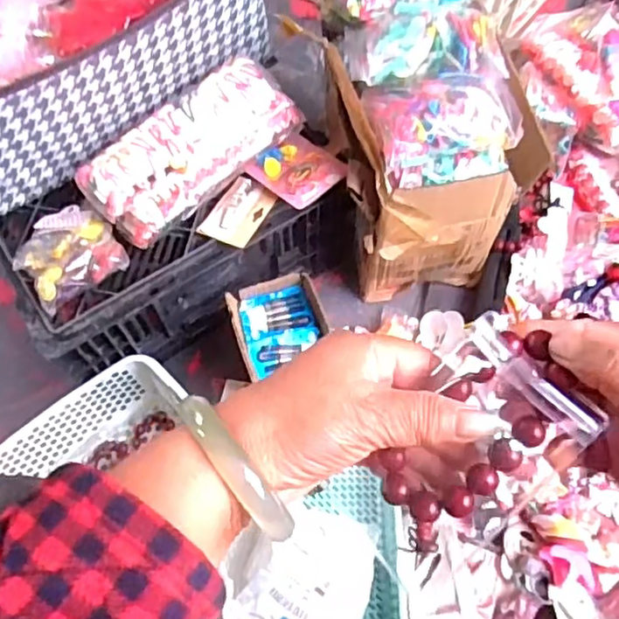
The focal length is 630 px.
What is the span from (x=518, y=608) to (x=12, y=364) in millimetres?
679

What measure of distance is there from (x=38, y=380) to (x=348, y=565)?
45.4cm

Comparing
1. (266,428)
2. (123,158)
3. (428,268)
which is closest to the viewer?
(266,428)

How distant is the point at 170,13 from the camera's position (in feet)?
1.94

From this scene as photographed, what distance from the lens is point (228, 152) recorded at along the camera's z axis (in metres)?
0.66

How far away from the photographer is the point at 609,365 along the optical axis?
0.849 feet

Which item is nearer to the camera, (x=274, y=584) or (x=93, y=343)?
(x=274, y=584)

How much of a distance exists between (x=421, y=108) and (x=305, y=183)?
0.14 metres

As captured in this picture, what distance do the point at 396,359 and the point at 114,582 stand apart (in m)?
0.15

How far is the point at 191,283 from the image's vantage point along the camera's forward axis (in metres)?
0.70

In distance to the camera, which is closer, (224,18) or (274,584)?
(274,584)

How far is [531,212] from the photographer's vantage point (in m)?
0.90

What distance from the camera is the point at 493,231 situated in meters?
0.71

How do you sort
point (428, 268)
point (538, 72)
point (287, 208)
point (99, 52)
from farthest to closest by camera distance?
point (538, 72) → point (428, 268) → point (287, 208) → point (99, 52)

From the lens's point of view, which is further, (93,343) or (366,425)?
(93,343)

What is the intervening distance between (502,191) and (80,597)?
552 mm

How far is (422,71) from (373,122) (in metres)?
0.07

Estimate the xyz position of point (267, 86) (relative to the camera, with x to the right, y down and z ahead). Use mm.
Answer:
(-45, -236, 668)

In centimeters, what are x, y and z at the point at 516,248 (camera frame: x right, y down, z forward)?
(27.2, -8.0, 83.1)

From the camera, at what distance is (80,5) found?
2.046 ft

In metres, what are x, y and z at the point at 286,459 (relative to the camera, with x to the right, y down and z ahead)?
(-0.009, 0.061, 0.259)

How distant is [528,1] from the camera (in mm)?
1042

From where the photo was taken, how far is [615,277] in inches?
33.06
